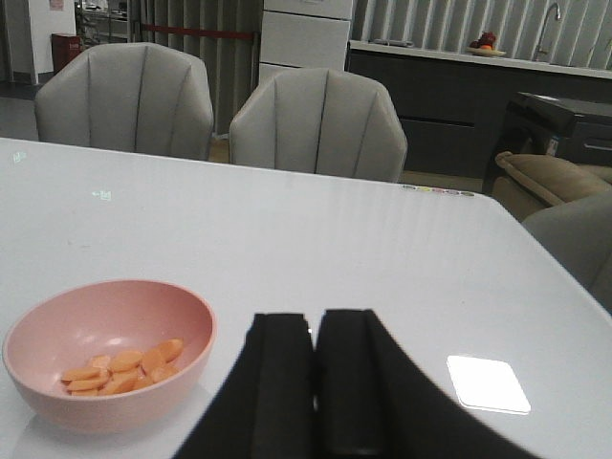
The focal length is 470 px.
<question>I want to know how far the point at (212, 390) is from the camera.
a: 36.2 cm
b: 78.5 cm</question>
<answer>a</answer>
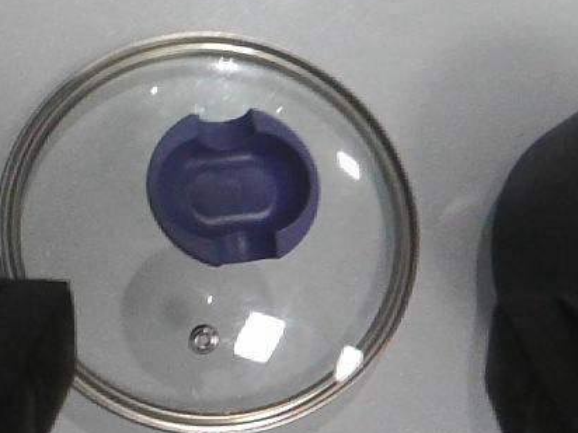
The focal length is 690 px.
<question>I want to know how far the point at (242, 131) is from the camera.
a: 48.1 cm
b: 25.1 cm
c: 13.1 cm</question>
<answer>b</answer>
